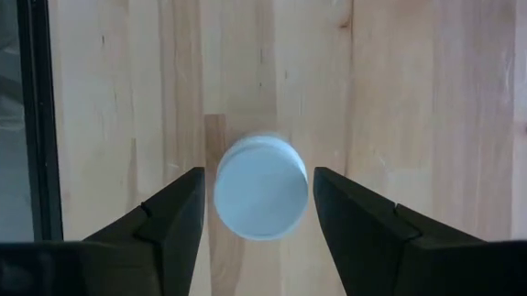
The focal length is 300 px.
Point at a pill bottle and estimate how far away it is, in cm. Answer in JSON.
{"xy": [260, 186], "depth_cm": 10.4}
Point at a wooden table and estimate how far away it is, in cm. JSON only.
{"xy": [422, 78], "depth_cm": 16.9}
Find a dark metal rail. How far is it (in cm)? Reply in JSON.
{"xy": [35, 106], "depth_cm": 18.8}
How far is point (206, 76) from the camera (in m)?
0.179
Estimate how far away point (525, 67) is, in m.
0.165
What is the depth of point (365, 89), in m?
0.172
